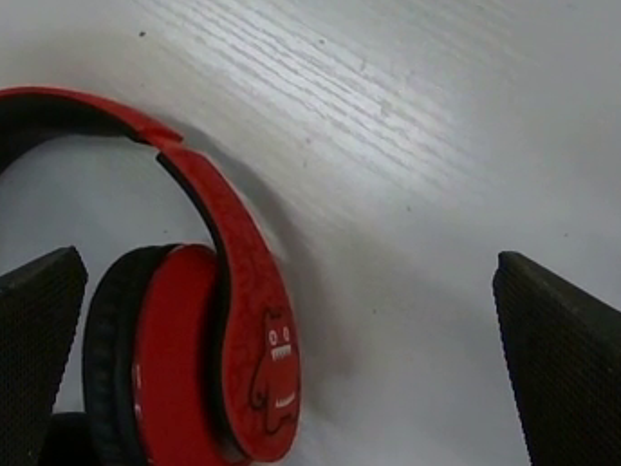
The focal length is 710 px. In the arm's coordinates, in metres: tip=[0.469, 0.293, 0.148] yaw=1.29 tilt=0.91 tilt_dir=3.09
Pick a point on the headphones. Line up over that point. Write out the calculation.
Headphones: pixel (192, 371)
Going straight down, the gripper lands at: (396, 227)
Error right in the image: about -0.050 m
Error up in the image: about -0.040 m
Image right, in the arm's axes = (cos(yaw), sin(yaw)) = (cos(1.29), sin(1.29)) = (0.277, 0.961)
Image up, in the arm's axes = (-sin(yaw), cos(yaw)) = (-0.961, 0.277)
Move = error right * image right + error up * image up = -0.050 * (0.277, 0.961) + (-0.040) * (-0.961, 0.277) = (0.025, -0.059) m
Goal = tip + move = (0.469, 0.293) + (0.025, -0.059) = (0.494, 0.234) m
Length of the move = sqrt(0.025^2 + (-0.059)^2) = 0.064 m
Lined up to begin with (within 0.02 m)? 0.064 >= 0.02, so no
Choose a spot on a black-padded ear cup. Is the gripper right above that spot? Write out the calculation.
Black-padded ear cup: pixel (114, 307)
Going straight down, the gripper lands at: (396, 227)
Error right in the image: about -0.074 m
Error up in the image: about -0.022 m
Image right, in the arm's axes = (cos(yaw), sin(yaw)) = (cos(1.29), sin(1.29)) = (0.277, 0.961)
Image up, in the arm's axes = (-sin(yaw), cos(yaw)) = (-0.961, 0.277)
Move = error right * image right + error up * image up = -0.074 * (0.277, 0.961) + (-0.022) * (-0.961, 0.277) = (0.001, -0.077) m
Goal = tip + move = (0.469, 0.293) + (0.001, -0.077) = (0.470, 0.216) m
Length of the move = sqrt(0.001^2 + (-0.077)^2) = 0.077 m
Lined up (within 0.02 m)? 0.077 >= 0.02, so no
